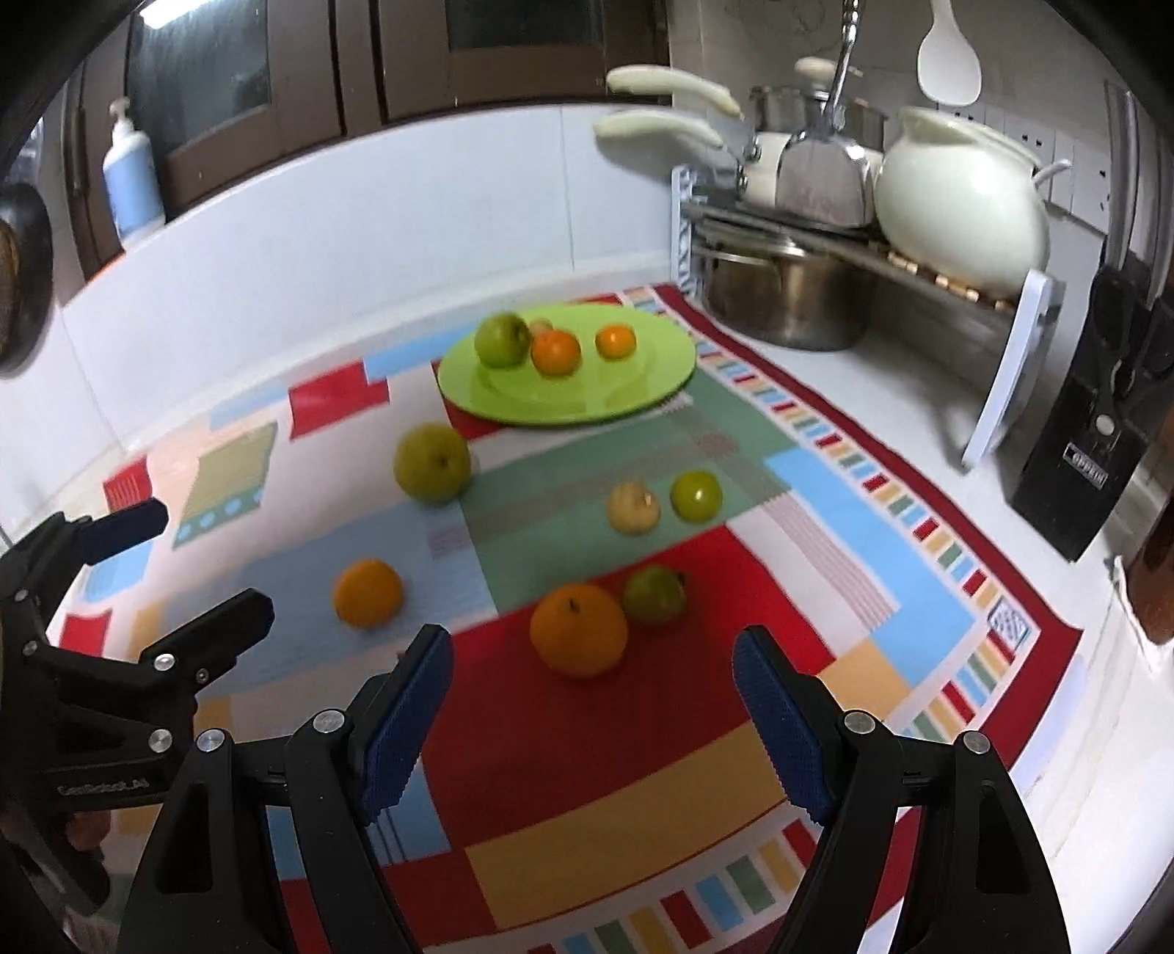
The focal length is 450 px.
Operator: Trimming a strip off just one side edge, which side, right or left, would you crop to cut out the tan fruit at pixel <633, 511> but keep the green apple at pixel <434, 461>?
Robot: right
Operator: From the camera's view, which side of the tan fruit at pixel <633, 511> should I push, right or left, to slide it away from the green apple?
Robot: left
